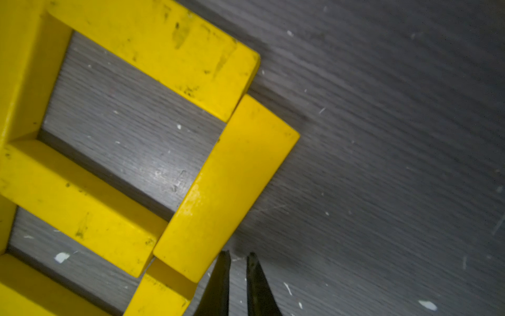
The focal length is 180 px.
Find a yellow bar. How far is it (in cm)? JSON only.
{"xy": [256, 141], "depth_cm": 8.0}
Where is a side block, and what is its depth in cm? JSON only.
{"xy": [44, 182], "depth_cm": 9.2}
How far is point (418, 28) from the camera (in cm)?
7.5
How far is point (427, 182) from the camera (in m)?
0.09
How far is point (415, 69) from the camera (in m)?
0.08
